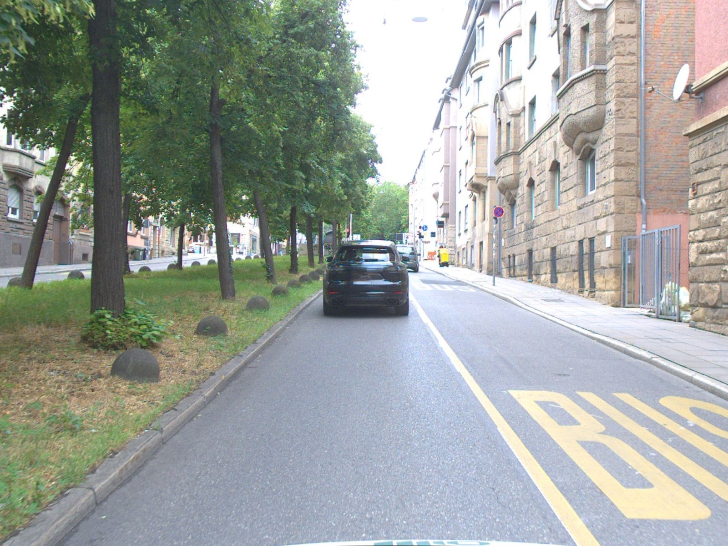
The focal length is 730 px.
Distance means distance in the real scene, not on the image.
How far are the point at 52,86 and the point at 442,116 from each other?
56.8m

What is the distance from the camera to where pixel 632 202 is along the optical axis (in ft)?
64.2

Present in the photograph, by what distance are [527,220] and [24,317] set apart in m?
23.2

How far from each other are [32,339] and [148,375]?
109 inches

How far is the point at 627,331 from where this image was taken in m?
13.6

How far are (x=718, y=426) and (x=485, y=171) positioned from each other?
36.9 meters

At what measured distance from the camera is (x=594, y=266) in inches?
857

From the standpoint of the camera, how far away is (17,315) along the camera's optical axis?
12.8 m

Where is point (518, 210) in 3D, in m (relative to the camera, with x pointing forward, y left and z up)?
(32.76, -6.97, 2.65)

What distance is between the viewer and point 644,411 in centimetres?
750

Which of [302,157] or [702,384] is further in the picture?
[302,157]

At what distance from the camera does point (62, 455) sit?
205 inches

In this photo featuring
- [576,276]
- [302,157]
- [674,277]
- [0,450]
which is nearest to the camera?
[0,450]

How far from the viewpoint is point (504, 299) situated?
74.4 feet

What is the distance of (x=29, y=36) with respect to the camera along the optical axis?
3.74m

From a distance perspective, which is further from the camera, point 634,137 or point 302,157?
point 302,157

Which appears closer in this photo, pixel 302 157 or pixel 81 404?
pixel 81 404

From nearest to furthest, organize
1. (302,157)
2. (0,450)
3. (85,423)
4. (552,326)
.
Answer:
(0,450)
(85,423)
(552,326)
(302,157)

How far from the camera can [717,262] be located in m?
13.8

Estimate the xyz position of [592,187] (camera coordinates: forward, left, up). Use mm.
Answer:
(22927, -7228, 2587)

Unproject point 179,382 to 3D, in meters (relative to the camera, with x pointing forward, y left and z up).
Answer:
(8.05, 1.99, -1.13)

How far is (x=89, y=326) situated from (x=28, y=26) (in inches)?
320

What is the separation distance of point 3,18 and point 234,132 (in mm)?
14512
